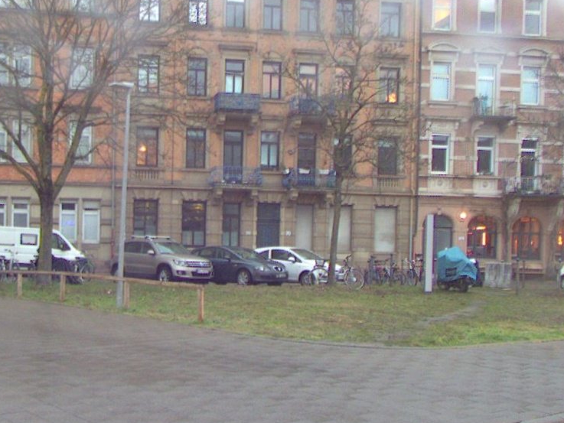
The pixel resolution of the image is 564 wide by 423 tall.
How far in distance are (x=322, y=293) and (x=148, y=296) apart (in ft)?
18.1

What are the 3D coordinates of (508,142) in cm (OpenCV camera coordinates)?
(1165, -342, 4422)

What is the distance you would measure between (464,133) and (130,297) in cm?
2861

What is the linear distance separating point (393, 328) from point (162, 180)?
989 inches

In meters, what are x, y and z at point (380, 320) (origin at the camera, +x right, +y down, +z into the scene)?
(1.90, 2.11, 15.87)

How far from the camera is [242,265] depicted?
2595 cm

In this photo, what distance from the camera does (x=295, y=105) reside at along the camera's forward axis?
40291 mm

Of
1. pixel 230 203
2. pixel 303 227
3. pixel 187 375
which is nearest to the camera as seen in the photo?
pixel 187 375

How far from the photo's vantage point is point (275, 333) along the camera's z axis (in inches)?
482

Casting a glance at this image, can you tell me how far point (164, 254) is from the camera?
82.5ft

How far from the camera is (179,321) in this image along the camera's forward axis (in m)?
13.3

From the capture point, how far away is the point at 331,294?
74.1 ft

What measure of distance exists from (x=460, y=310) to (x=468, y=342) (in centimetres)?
701

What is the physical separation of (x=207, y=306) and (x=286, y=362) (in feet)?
24.6

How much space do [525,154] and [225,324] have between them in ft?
112

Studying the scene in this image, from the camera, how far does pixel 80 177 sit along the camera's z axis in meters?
36.7

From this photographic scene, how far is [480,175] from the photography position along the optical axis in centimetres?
4358

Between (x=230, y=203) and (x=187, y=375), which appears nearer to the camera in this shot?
(x=187, y=375)

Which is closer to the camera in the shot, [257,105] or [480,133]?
[257,105]

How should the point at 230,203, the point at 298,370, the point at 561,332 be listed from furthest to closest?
1. the point at 230,203
2. the point at 561,332
3. the point at 298,370

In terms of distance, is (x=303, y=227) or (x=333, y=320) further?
(x=303, y=227)

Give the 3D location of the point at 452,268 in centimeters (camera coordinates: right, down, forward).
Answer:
(527, 179, 2597)

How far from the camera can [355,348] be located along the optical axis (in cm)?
1119
